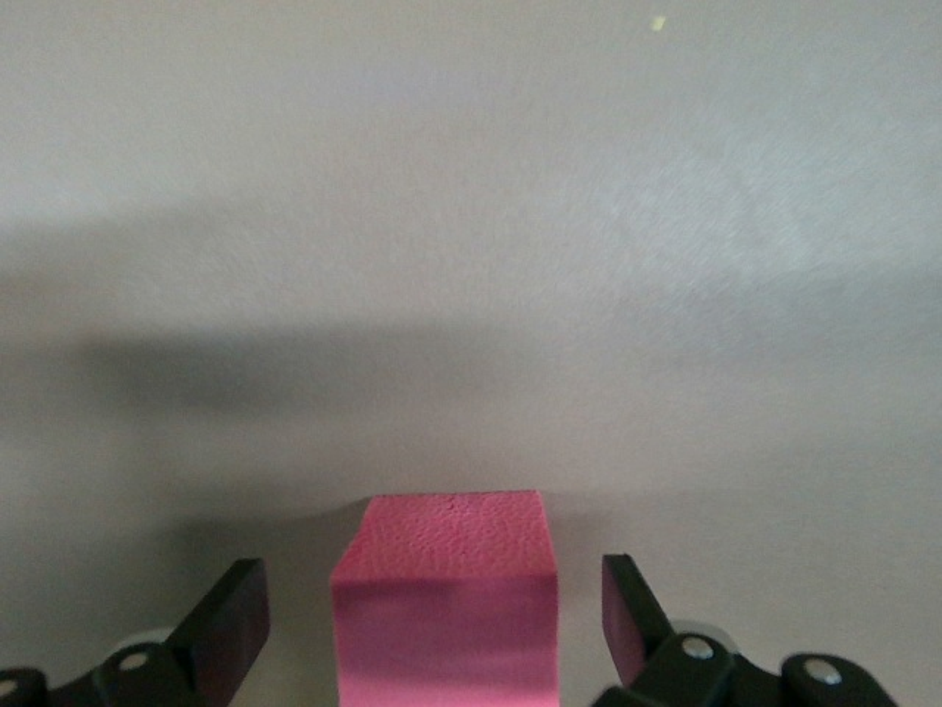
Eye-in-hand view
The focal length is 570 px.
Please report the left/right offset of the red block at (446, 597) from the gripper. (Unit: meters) Right by 0.004 meters.
